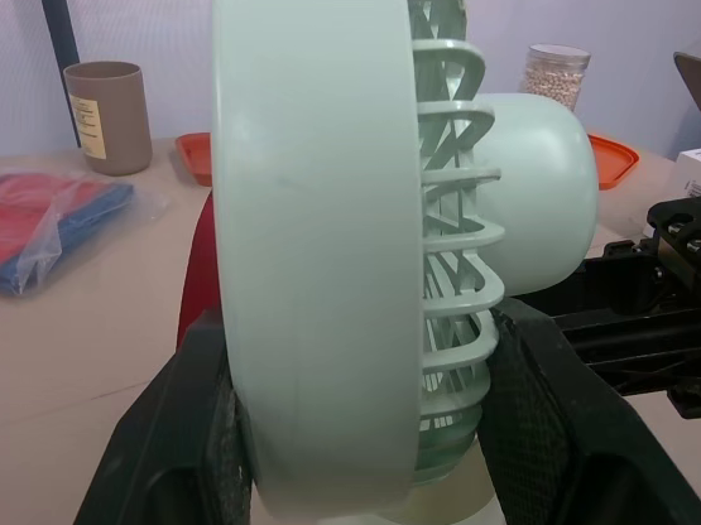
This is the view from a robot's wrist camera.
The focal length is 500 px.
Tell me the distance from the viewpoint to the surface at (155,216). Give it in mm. 444 millimeters
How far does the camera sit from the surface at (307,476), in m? 0.069 meters
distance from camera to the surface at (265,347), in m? 0.061 meters
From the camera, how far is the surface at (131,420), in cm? 6.2 centimeters
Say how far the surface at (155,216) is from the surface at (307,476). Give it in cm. 41.8 centimeters
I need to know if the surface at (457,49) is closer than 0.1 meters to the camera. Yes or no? Yes
